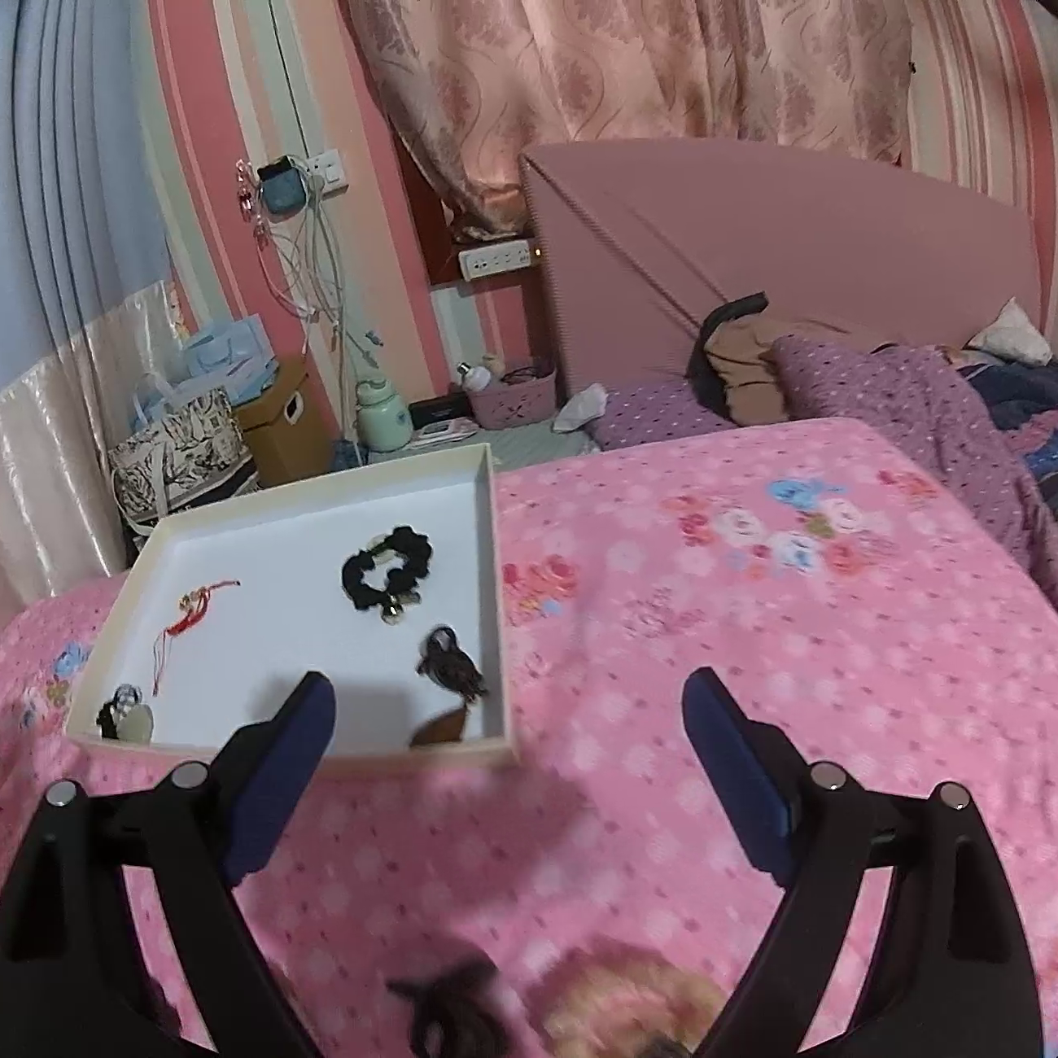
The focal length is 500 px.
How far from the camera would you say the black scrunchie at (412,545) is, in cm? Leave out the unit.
34
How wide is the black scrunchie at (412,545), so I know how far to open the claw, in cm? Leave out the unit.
6
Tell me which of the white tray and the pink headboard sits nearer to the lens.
white tray
